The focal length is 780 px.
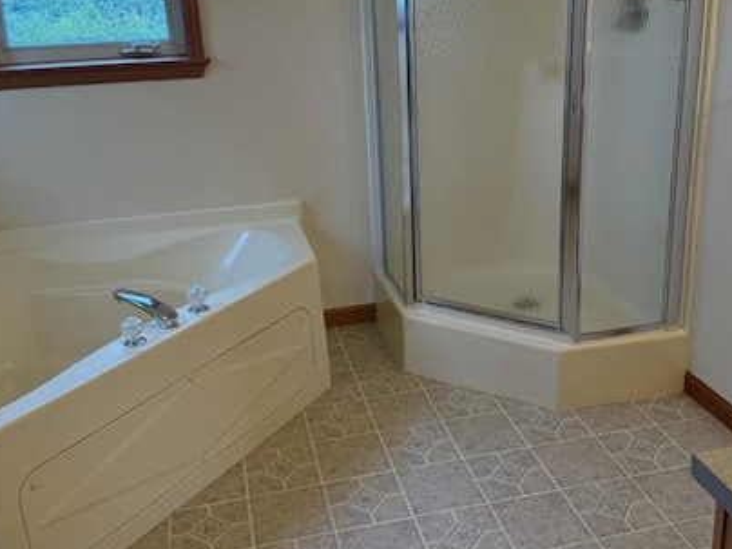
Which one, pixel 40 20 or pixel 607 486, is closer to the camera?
pixel 607 486

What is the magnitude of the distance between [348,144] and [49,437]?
5.19 feet

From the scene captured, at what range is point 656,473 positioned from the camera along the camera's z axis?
7.37ft

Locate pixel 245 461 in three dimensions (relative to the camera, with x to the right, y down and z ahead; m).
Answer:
(-0.36, 0.56, 2.44)

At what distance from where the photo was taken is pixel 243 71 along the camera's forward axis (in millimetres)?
2821

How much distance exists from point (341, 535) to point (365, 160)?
147cm

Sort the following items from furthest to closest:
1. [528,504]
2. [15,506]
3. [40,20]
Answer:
1. [40,20]
2. [528,504]
3. [15,506]

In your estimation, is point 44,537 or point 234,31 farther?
point 234,31

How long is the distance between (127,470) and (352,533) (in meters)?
0.61

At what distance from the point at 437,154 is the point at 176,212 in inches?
39.8

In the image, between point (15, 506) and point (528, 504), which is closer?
point (15, 506)

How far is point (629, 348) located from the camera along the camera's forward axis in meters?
2.54

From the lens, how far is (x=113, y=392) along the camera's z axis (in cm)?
200

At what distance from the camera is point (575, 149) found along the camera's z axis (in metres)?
2.38

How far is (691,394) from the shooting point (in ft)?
8.53

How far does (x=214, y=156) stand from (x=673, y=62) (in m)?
1.64

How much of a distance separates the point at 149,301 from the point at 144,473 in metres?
0.46

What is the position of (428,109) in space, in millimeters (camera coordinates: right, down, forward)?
(222, -586, 2719)

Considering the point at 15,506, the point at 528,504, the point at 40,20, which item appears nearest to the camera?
the point at 15,506

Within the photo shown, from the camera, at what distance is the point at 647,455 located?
2.33 m

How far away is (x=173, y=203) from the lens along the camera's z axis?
2.96m

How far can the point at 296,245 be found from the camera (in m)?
2.75

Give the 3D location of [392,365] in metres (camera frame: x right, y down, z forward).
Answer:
(0.10, 0.33, 2.93)
